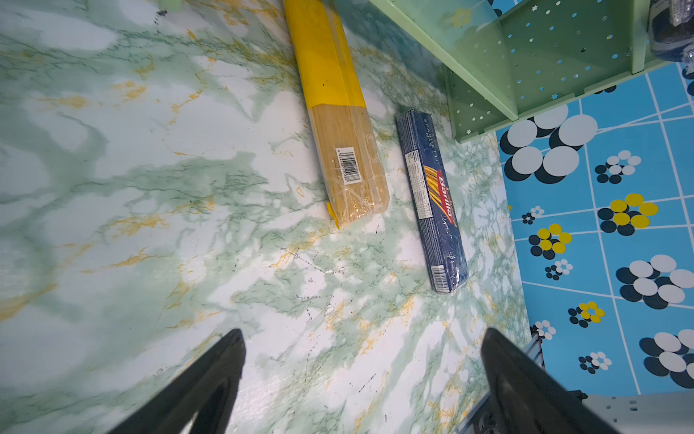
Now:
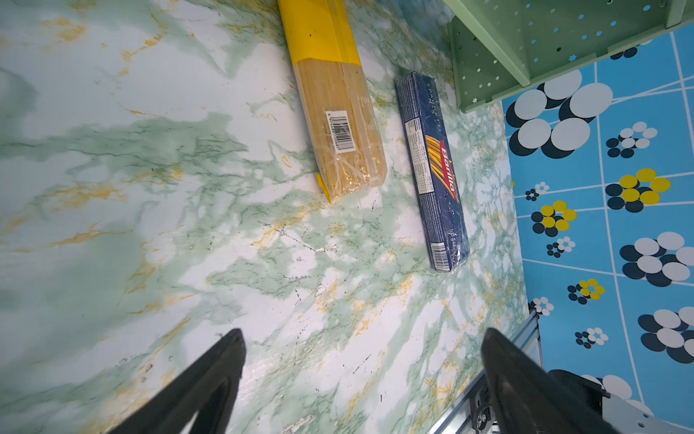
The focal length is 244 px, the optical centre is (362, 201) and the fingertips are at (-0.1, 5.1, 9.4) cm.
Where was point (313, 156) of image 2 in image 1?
[324, 187]
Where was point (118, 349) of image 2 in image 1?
[156, 360]
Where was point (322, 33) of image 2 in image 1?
[333, 82]
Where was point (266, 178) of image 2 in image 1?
[283, 207]
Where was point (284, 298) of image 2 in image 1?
[296, 316]
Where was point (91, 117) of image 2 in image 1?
[146, 159]
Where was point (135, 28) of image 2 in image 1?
[182, 85]
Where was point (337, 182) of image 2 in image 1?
[345, 209]
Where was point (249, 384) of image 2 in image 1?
[264, 398]
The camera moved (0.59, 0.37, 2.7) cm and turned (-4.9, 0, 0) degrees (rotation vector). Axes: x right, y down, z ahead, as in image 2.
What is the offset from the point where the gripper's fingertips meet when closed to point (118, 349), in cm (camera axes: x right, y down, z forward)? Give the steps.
In image 1: (156, 360)
Lens distortion: small
Without the rotation = (156, 360) rotated by (4.9, 0, 0) degrees = (166, 332)
Disparity in x = 166 − 118 = 48 px
Pixels from centre = 166 − 362 = -196 px
Depth = (focal length × move right − pixels from centre × move ahead) / disparity = (244 × 0.59 − (-196) × 2.7) / 48 = (143.96 − (-529.2)) / 48 = 673.16 / 48 = 14.0 cm
Right of the camera ≈ -14.1 cm
Down from the camera ≈ 8.0 cm
Offset = (right, down, depth) − fingertips = (-14.1, 8.0, 14.0) − (-0.1, 5.1, 9.4) = (-14.0, 2.9, 4.6) cm
Would the fingertips close on that exact spot? no
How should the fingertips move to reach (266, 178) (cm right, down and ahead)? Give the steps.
In image 1: (283, 207)
Lens distortion: small
Without the rotation = (283, 207) rotated by (4.9, 0, 0) degrees = (283, 186)
Disparity in x = 283 − 266 = 17 px
Pixels from centre = 283 − 362 = -79 px
Depth = (focal length × move right − pixels from centre × move ahead) / disparity = (244 × 0.59 − (-79) × 2.7) / 17 = (143.96 − (-213.3)) / 17 = 357.26 / 17 = 21.0 cm
Right of the camera = (x − centre x) × depth / focal length = (266 − 362) × 21.0 / 244 = -8.3 cm
Down from the camera = (y − centre y) × depth / focal length = (178 − 201) × 21.0 / 244 = -2.0 cm
Offset = (right, down, depth) − fingertips = (-8.3, -2.0, 21.0) − (-0.1, 5.1, 9.4) = (-8.2, -7.1, 11.6) cm
Would the fingertips close on that exact spot? no
